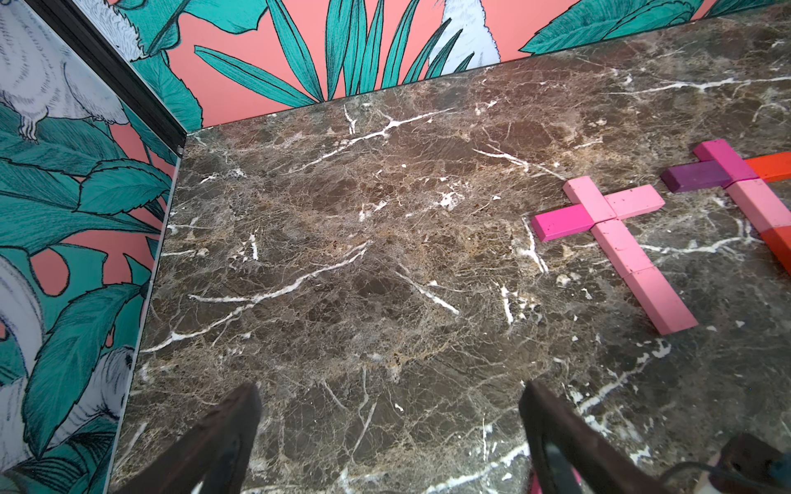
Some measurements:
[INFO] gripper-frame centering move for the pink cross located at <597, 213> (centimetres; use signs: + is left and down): [-24.8, 3.4]
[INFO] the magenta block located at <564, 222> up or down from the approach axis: down
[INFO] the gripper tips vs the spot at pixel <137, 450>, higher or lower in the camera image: higher
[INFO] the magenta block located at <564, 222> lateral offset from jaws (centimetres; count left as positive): -20.8
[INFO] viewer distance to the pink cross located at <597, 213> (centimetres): 32.8
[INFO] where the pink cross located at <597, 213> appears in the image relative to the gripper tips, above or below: above
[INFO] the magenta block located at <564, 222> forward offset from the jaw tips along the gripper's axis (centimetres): 23.8
